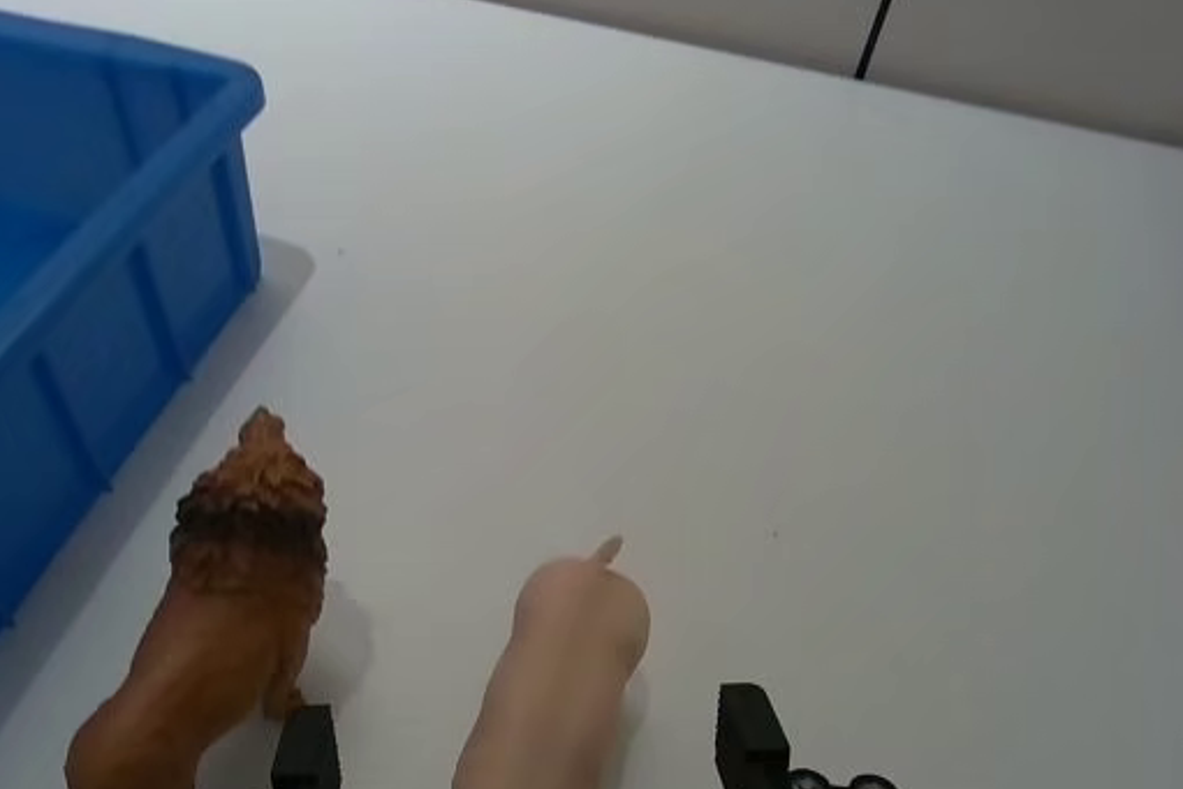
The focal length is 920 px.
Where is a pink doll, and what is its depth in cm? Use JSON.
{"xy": [566, 628], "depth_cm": 19.9}
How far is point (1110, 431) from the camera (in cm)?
29.6
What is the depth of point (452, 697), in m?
0.228
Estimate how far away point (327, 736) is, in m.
0.166
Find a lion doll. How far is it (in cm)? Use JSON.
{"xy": [214, 628], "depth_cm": 17.7}
